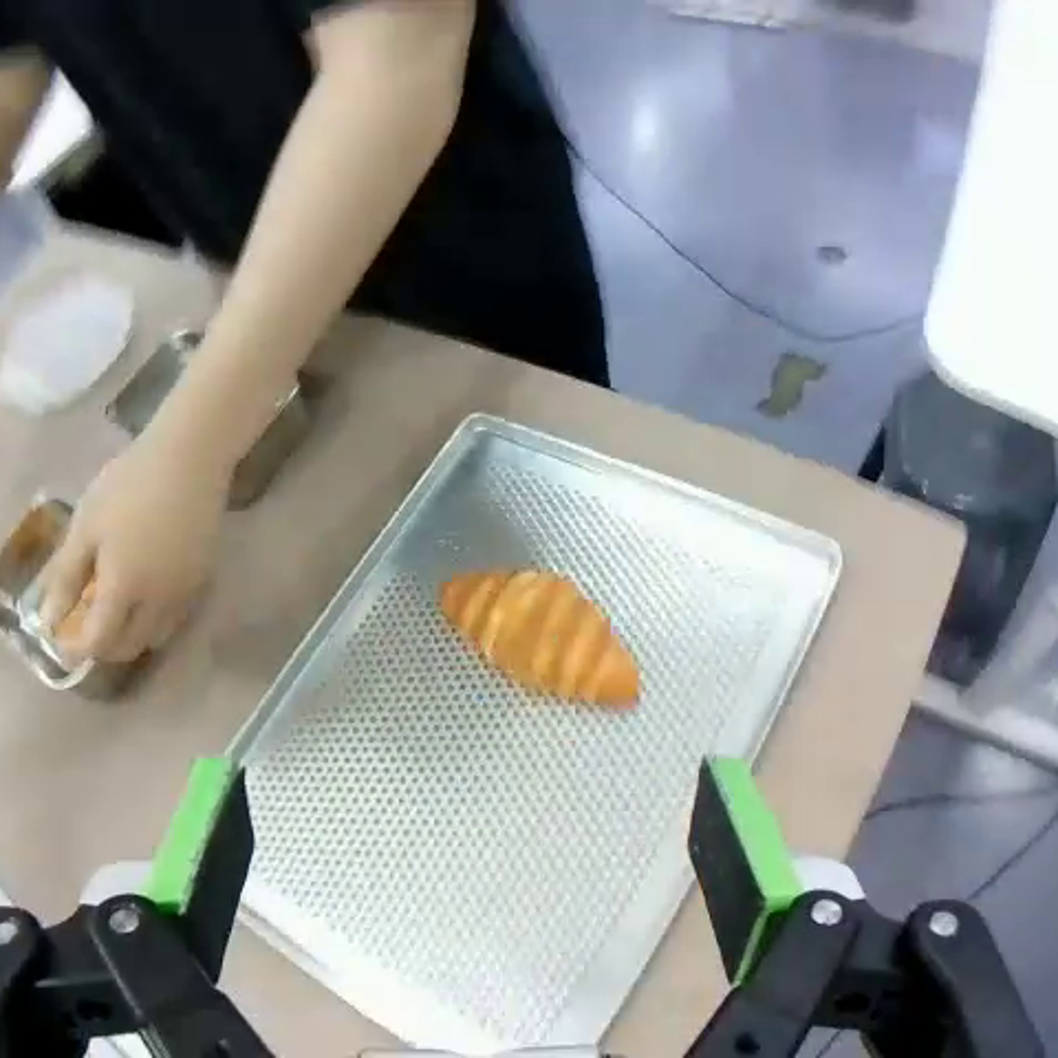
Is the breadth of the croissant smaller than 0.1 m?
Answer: yes
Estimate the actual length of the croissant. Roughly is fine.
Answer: My estimate is 0.13 m.
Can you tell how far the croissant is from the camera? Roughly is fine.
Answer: 0.48 m or so.
